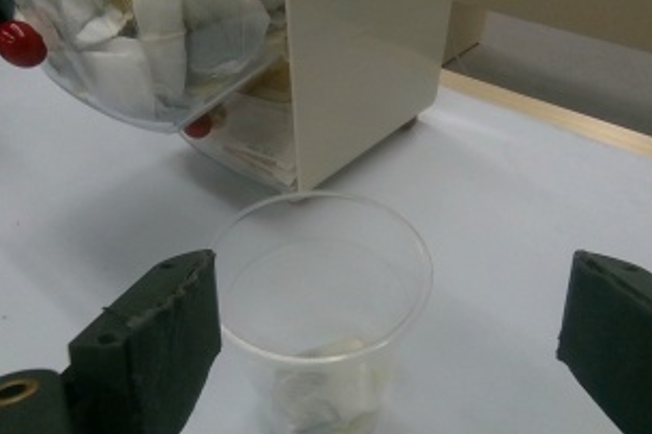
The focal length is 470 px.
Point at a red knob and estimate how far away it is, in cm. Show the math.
Pixel: (20, 46)
Edge pixels: (5, 59), (34, 30)
Span in the image = sqrt((34 - 5)^2 + (59 - 30)^2) = 41 px
Real span ≈ 1.6 cm
Distance = focal length * real span / span in the image = 470 * 1.6 / 41 = 18.3 cm
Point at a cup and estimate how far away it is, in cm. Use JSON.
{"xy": [299, 237], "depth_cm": 17.4}
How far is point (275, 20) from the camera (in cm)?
21.0
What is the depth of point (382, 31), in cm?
26.8
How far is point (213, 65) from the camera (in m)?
0.194
